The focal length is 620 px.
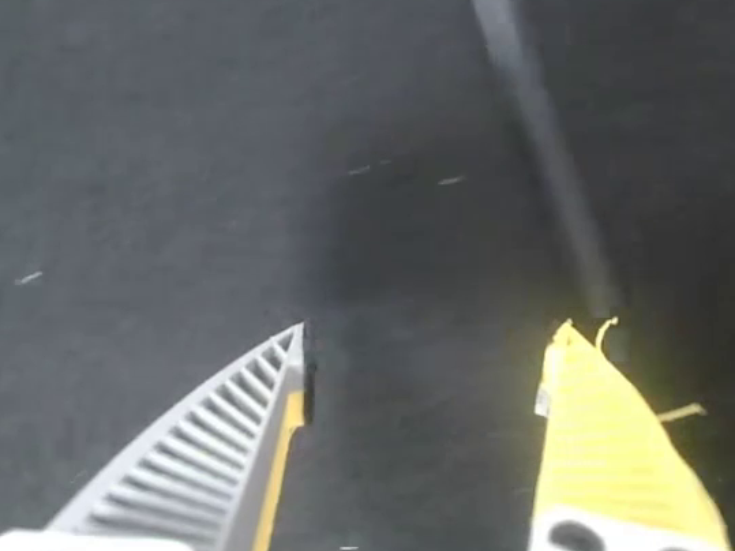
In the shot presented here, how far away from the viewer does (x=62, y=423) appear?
144mm

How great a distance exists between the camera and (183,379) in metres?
0.141

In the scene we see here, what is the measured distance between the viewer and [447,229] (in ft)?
0.433

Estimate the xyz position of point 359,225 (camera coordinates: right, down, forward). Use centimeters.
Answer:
(-0.2, -1.1, 13.2)

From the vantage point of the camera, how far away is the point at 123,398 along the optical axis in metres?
0.142

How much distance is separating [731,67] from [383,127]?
7.1cm

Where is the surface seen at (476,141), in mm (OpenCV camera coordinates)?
(23, -28, 127)

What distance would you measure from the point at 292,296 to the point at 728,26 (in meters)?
0.104

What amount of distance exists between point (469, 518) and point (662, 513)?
79mm

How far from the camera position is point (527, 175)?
0.423 ft

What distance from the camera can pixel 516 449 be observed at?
0.147 m

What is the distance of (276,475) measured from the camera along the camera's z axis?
3.94 inches

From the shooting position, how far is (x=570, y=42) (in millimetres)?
122

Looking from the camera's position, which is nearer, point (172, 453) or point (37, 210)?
point (172, 453)

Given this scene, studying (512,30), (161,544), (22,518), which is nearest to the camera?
(161,544)

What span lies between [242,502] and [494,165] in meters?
0.081

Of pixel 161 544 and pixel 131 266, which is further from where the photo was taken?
pixel 131 266
